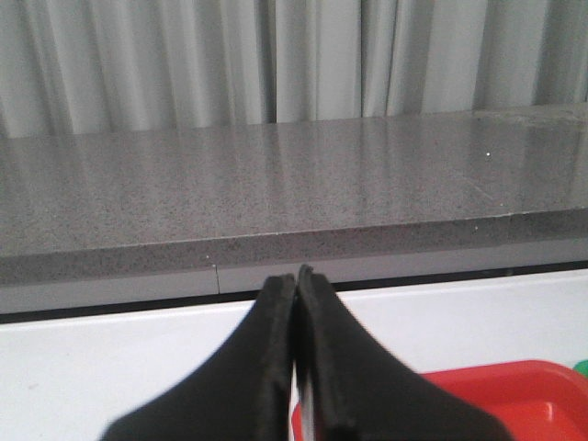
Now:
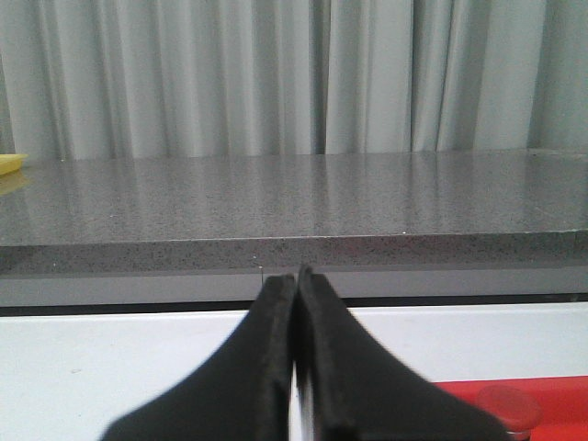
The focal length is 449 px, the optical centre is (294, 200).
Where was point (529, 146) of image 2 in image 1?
[474, 107]
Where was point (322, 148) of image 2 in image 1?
[272, 116]
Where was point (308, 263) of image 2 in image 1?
[262, 259]
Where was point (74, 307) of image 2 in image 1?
[25, 315]
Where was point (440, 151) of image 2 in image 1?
[390, 116]
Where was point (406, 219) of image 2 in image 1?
[355, 207]
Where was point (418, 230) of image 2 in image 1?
[366, 220]
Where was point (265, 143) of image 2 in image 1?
[213, 115]
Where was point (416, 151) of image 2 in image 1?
[367, 116]
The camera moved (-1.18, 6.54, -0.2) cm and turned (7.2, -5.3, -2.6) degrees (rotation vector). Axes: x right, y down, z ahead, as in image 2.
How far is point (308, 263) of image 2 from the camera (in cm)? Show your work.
Match in image 1: (262, 259)
Lens distortion: small
Corrected for the turn = (262, 259) rotated by (-7.2, 5.3, 2.6) degrees = (299, 317)
Shift in y = 317 − 263 = 54 px
Pixels from centre = 317 − 200 = 117 px
Depth = (focal length × move down − pixels from centre × move ahead) ÷ shift = (449 × 6.54 − 117 × (-0.2)) ÷ 54 = (2936.46 − (-23.4)) ÷ 54 = 2959.86 ÷ 54 = 54.8 cm
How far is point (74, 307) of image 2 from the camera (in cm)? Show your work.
Match in image 1: (25, 315)
Lens distortion: small
Corrected for the turn = (25, 315) rotated by (-7.2, 5.3, 2.6) degrees = (64, 358)
Shift in y = 358 − 307 = 51 px
Pixels from centre = 358 − 200 = 158 px
Depth = (focal length × move down − pixels from centre × move ahead) ÷ shift = (449 × 6.54 − 158 × (-0.2)) ÷ 51 = (2936.46 − (-31.6)) ÷ 51 = 2968.06 ÷ 51 = 58.2 cm
